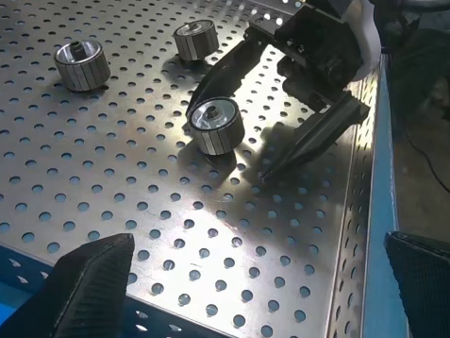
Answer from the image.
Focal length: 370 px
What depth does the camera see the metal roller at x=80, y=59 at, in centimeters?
27.4 cm
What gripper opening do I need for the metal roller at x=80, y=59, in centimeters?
3.5 cm
